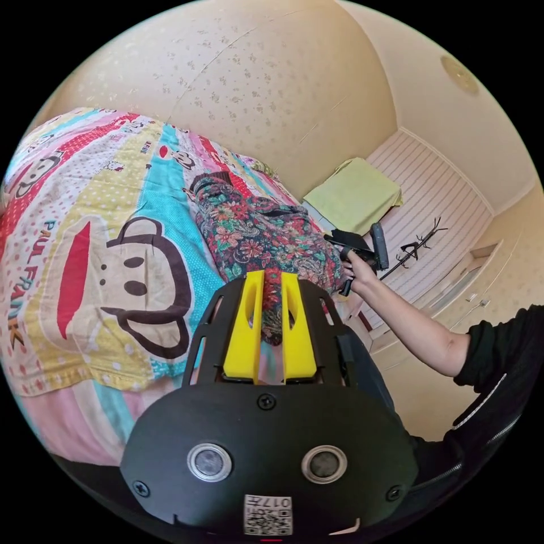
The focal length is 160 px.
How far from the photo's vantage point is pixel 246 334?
0.250 feet

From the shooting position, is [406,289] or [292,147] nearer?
[292,147]

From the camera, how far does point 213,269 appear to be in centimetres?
23.7

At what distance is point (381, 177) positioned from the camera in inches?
73.98

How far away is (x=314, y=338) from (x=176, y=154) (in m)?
0.761

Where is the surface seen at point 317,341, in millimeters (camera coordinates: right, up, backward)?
(21, -31, -74)

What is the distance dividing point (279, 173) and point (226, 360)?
2253 millimetres

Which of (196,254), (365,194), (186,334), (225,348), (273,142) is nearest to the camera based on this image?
(225,348)

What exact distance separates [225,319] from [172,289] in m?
0.135

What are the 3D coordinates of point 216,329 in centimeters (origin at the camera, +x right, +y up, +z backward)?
(-3.1, -2.7, -7.7)

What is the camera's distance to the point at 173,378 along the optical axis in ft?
0.394

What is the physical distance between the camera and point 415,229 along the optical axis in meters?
1.952

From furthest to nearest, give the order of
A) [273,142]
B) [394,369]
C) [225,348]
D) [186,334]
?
1. [273,142]
2. [394,369]
3. [186,334]
4. [225,348]

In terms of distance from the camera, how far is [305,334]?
0.254ft

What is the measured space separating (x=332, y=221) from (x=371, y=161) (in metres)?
1.555

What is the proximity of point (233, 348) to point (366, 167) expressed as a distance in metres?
3.008

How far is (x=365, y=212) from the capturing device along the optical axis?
6.667ft

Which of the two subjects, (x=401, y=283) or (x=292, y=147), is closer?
(x=292, y=147)

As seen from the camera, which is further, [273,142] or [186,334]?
[273,142]

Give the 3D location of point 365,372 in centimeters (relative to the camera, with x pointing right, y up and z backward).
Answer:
(25.2, -26.4, -35.6)

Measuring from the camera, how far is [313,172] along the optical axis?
204.7 cm

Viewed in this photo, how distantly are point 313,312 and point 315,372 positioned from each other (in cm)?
3.5

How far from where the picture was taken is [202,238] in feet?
0.865
